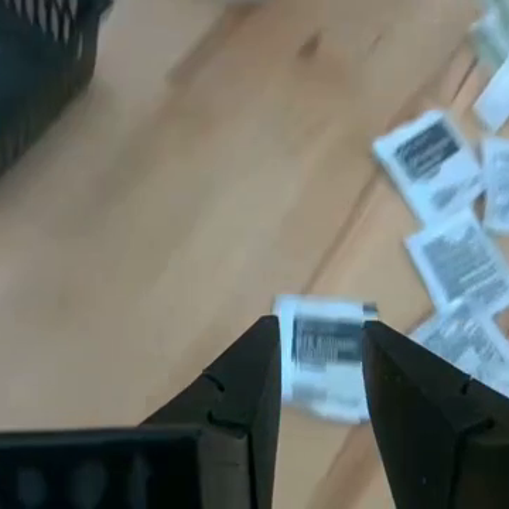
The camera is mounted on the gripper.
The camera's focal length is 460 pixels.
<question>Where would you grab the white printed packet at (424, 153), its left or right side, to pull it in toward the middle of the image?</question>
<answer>Left</answer>
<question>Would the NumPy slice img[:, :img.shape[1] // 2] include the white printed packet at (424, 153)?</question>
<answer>No</answer>
